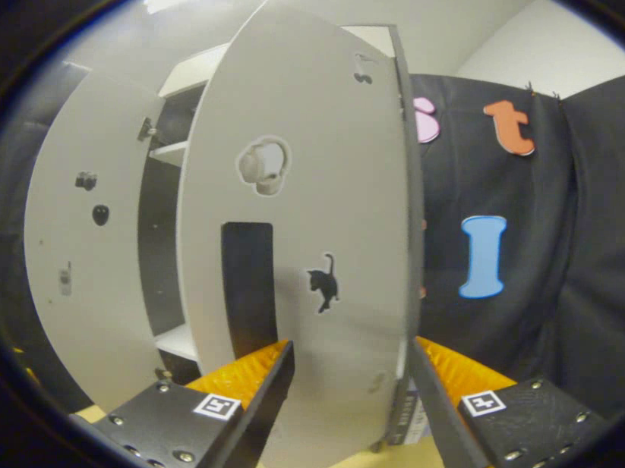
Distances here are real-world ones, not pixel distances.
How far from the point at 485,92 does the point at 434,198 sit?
57.5cm

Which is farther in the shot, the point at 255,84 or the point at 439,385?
the point at 255,84

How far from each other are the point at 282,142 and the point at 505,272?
0.839 meters

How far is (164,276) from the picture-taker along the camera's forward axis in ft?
1.584

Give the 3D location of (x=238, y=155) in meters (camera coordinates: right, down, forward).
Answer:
(-0.070, -0.081, 0.205)

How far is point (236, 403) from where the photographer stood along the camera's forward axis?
0.068 m

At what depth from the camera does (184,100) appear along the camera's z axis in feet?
1.418

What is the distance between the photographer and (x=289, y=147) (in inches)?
8.82

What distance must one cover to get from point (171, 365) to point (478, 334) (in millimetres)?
975

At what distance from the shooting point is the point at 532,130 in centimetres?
55.1

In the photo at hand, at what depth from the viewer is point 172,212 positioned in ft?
1.702

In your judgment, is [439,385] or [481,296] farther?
[481,296]

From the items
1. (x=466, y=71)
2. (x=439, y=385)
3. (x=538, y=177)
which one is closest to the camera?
(x=439, y=385)

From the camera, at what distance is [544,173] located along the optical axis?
55.3 cm

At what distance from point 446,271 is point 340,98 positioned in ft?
2.279

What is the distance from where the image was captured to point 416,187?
27.9 cm

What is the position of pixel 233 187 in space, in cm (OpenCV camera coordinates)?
(-7.1, -4.7, 20.6)

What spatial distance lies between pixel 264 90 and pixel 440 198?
677mm

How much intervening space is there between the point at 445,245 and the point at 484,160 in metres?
0.371

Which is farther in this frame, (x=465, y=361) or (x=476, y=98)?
(x=476, y=98)

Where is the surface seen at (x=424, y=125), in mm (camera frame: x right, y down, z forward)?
(368, -433, 695)

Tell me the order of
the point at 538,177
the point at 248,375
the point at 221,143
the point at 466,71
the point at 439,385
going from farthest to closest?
1. the point at 466,71
2. the point at 538,177
3. the point at 221,143
4. the point at 248,375
5. the point at 439,385

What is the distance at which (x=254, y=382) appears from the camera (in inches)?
3.61
